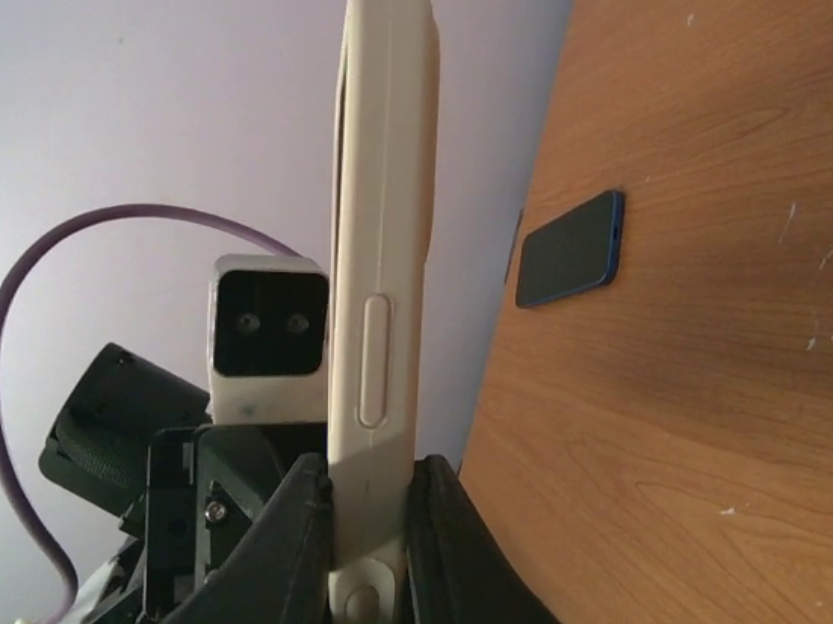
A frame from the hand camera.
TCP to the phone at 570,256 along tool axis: 34.2 cm
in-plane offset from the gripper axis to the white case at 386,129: Right: 0.1 cm, up: 5.4 cm
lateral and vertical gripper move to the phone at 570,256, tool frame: Right: 15.3 cm, down: 12.4 cm
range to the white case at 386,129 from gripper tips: 5.5 cm
